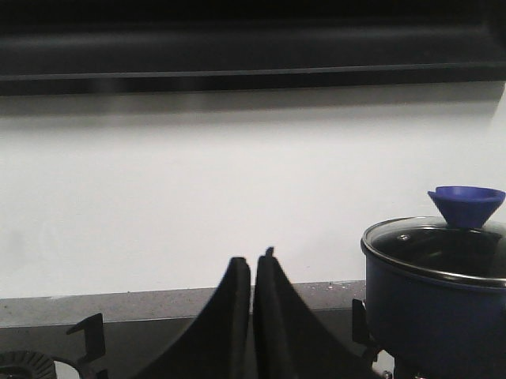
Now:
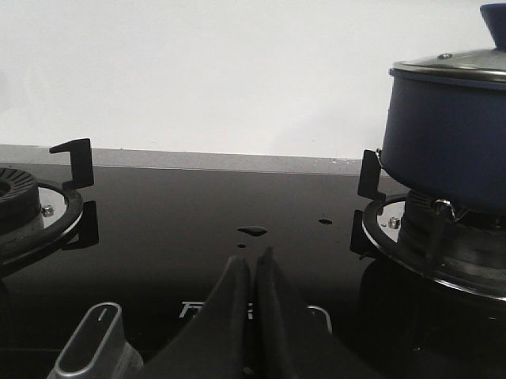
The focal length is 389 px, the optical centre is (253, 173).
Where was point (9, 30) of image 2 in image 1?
[26, 197]
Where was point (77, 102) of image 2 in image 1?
[87, 253]
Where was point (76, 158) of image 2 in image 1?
[89, 333]
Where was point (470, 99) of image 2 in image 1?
[428, 293]
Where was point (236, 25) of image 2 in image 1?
[227, 174]
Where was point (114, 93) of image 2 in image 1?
[121, 242]
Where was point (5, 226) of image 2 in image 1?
out of view
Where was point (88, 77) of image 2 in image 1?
[97, 231]
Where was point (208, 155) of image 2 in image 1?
[210, 290]
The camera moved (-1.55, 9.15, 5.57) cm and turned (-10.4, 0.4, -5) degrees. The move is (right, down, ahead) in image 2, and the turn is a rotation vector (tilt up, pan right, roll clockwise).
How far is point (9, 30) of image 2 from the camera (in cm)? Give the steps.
Match in image 1: (26, 197)
Lens distortion: small
Corrected for the turn = (26, 197) rotated by (10.4, -0.4, 5) degrees = (22, 106)
Shift in y = 106 - 30 = 76 px
Pixels from centre = 106 - 173 = -67 px
Depth = (focal length * move down - pixels from centre * move ahead) / shift = (389 * 9.15 - (-67) * 5.57) / 76 = (3559.35 - (-373.19)) / 76 = 3932.54 / 76 = 51.7 cm
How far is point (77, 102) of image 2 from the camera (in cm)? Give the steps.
Match in image 1: (87, 253)
Lens distortion: small
Corrected for the turn = (87, 253) rotated by (10.4, -0.4, 5) degrees = (83, 167)
Shift in y = 167 - 102 = 65 px
Pixels from centre = 167 - 173 = -6 px
Depth = (focal length * move down - pixels from centre * move ahead) / shift = (389 * 9.15 - (-6) * 5.57) / 65 = (3559.35 - (-33.42)) / 65 = 3592.77 / 65 = 55.3 cm
